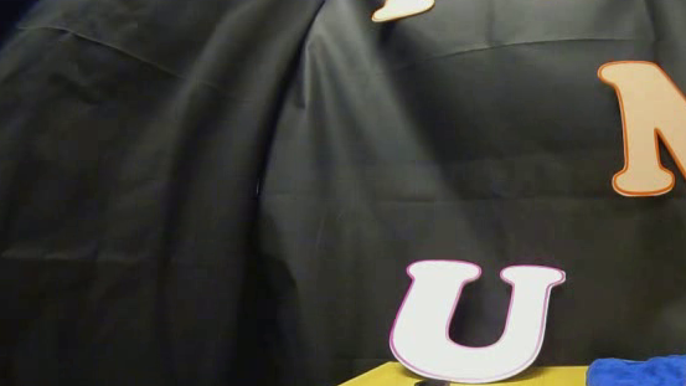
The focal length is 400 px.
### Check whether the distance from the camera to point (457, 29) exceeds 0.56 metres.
Yes

